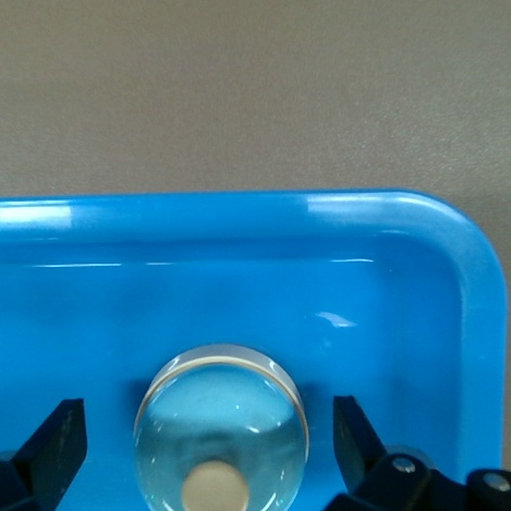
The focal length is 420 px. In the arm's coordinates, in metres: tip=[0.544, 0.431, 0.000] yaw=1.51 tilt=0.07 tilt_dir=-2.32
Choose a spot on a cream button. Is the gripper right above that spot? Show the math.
Cream button: at (214, 488)
Spot straight below the gripper: (208, 404)
Error right in the image ~ 0.005 m
Error up in the image ~ -0.008 m
Image right, in the arm's axes = (cos(yaw), sin(yaw)) = (cos(1.51), sin(1.51)) = (0.061, 0.998)
Image up, in the arm's axes = (-sin(yaw), cos(yaw)) = (-0.998, 0.061)
Move = error right * image right + error up * image up = 0.005 * (0.061, 0.998) + (-0.008) * (-0.998, 0.061) = (0.008, 0.005) m
New position = tip + move = (0.544, 0.431) + (0.008, 0.005) = (0.552, 0.436) m
Distance to move = sqrt(0.008**2 + 0.005**2) = 0.009 m
Lined up (within 0.02 m)? 0.009 < 0.02, so yes
